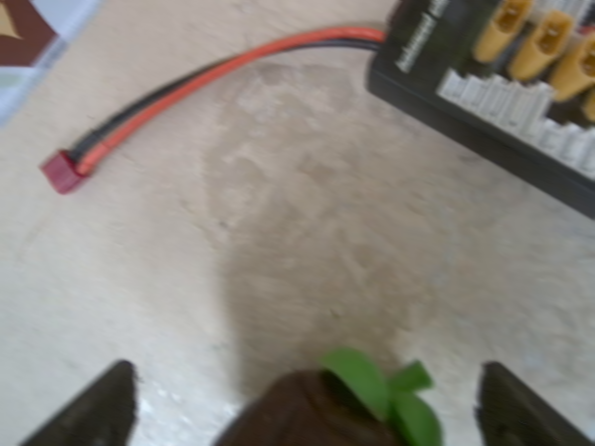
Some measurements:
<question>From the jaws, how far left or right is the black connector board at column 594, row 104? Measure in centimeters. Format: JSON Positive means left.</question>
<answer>{"left_cm": -9.6}</answer>
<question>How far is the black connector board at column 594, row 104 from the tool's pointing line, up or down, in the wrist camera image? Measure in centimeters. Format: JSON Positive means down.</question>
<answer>{"down_cm": -5.8}</answer>
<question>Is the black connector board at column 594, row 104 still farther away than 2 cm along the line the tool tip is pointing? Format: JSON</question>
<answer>{"result": true}</answer>
